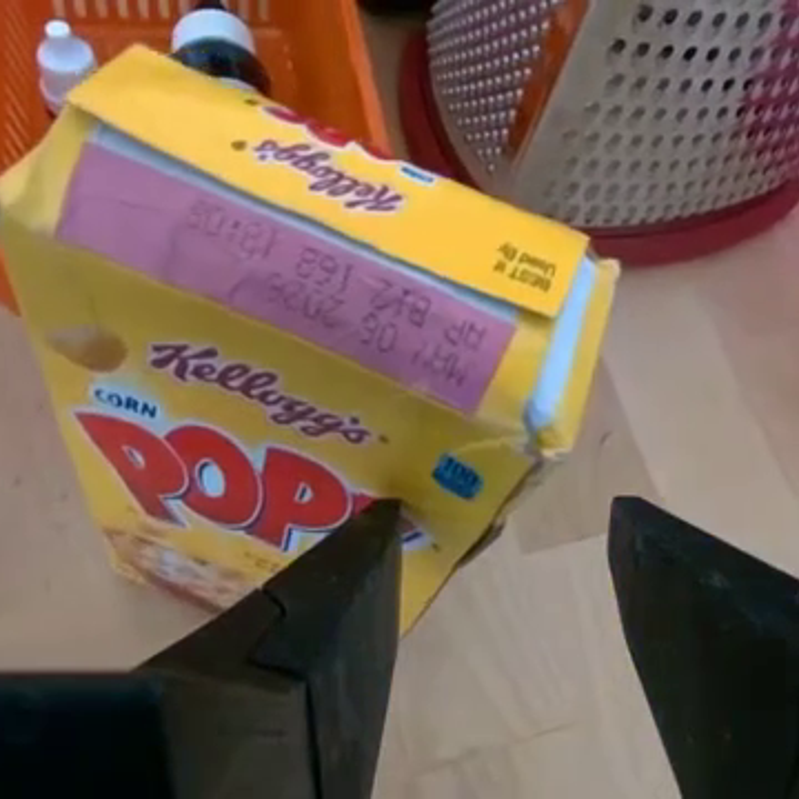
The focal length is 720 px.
From the end effector fingertips to the small white-capped shaker at 67,65 it is 0.17 m.
The dark bottle at 216,47 lies to the gripper's left.
The gripper's remaining advance to be level with the dark bottle at 216,47 is 0.15 m.
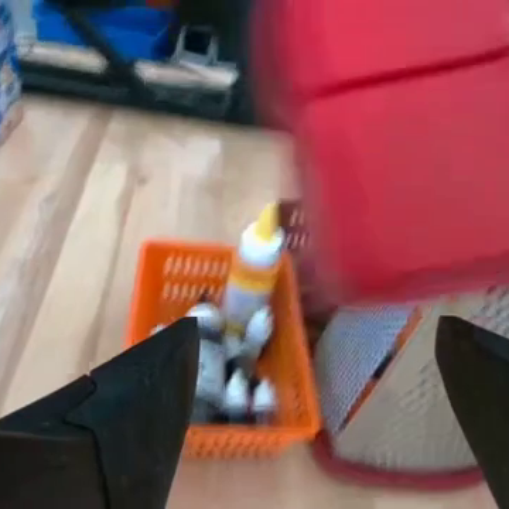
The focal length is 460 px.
From the end effector fingertips to the yellow squeeze bottle it is 0.21 m.
The lid at 454,133 lies to the gripper's right.
The gripper's remaining advance to be level with the orange basket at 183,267 is 0.23 m.
